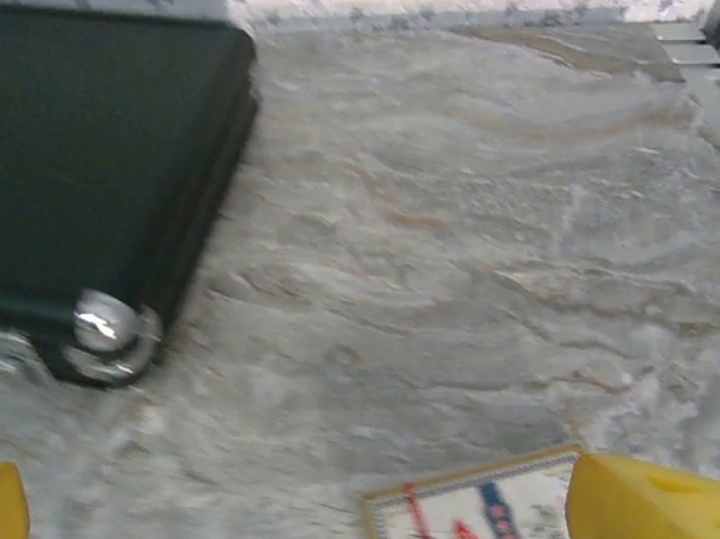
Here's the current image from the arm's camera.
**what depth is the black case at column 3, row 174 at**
27.1 centimeters

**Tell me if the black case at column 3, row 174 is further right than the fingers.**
Nope

